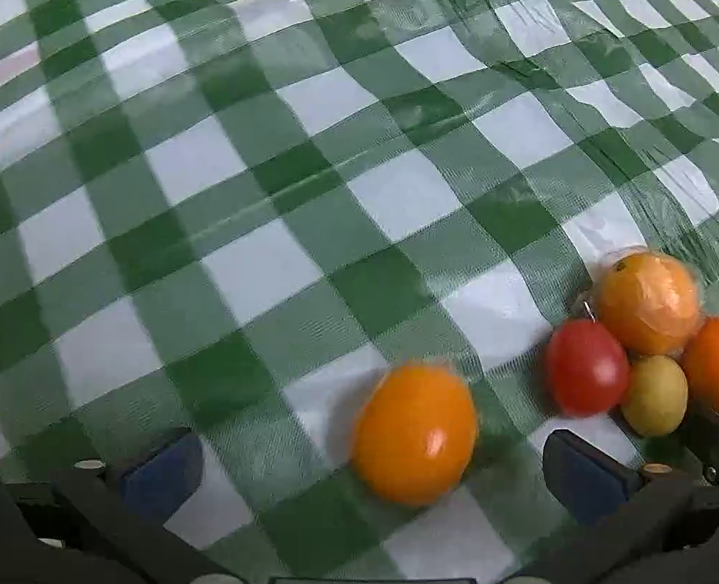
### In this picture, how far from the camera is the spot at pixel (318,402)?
16.1cm

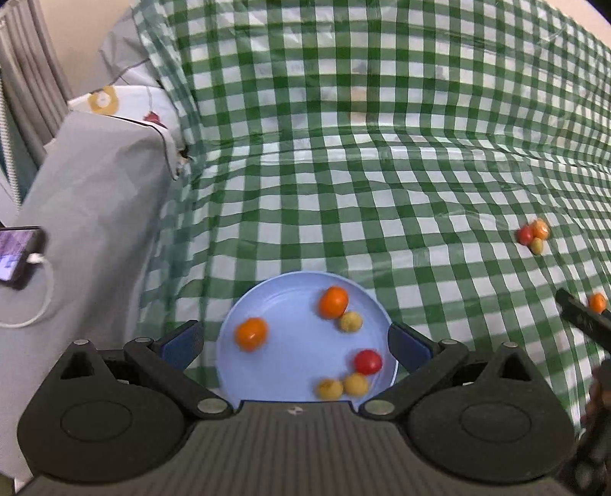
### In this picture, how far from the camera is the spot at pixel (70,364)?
6.6cm

